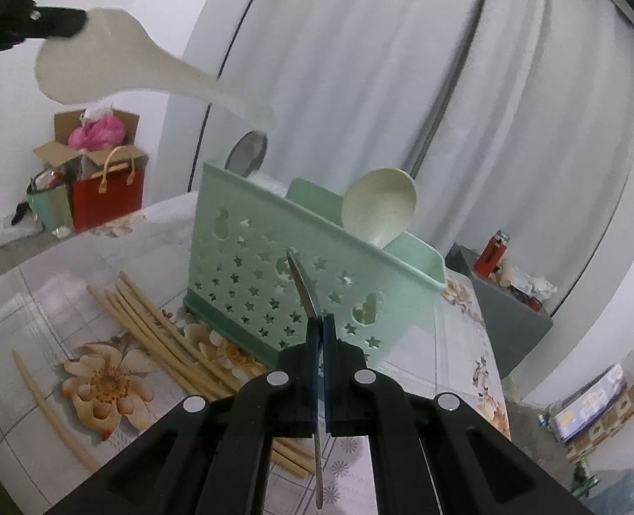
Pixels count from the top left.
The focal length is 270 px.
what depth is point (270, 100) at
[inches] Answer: I'd estimate 41 in.
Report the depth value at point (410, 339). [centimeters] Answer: Roughly 32 cm.
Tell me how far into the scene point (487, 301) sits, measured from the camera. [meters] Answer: It's 0.89 m away.
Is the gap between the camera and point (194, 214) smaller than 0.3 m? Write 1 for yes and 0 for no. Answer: 0
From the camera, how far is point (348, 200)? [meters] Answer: The camera is 0.17 m from point (348, 200).
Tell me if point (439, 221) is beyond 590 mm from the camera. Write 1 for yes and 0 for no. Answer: 1
